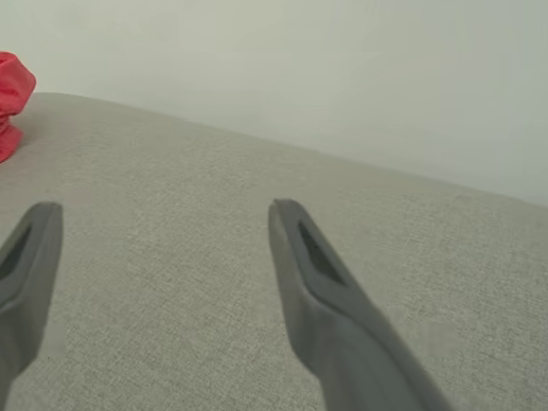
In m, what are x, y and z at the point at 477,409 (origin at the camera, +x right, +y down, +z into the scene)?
(0.086, 0.087, 0.250)

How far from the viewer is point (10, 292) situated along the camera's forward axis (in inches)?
3.10

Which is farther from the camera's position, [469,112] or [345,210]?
[469,112]

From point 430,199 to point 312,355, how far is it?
330 mm

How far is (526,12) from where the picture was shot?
484mm

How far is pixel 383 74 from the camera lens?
565 mm

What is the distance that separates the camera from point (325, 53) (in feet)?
1.903

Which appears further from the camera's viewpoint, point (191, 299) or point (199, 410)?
point (191, 299)

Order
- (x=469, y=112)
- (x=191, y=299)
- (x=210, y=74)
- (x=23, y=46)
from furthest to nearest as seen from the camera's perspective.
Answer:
(x=23, y=46)
(x=210, y=74)
(x=469, y=112)
(x=191, y=299)

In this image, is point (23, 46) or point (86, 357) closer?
point (86, 357)

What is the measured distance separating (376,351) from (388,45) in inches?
20.13

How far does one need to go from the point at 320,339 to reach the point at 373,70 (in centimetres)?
51.4

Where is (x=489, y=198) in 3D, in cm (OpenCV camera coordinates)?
(15.4, -0.6, 41.3)

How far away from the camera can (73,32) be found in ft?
2.386

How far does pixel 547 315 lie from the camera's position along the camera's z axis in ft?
0.988

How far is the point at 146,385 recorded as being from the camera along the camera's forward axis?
0.246 m

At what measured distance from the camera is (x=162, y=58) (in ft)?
2.231

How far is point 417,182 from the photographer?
42.6cm

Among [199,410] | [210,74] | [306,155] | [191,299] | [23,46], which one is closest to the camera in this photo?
[199,410]

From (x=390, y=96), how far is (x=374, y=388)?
0.526 m

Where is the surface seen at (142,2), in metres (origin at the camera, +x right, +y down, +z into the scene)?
(-0.171, -0.267, 0.653)

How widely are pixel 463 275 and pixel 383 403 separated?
26.4 cm

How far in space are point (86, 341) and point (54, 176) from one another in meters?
0.180
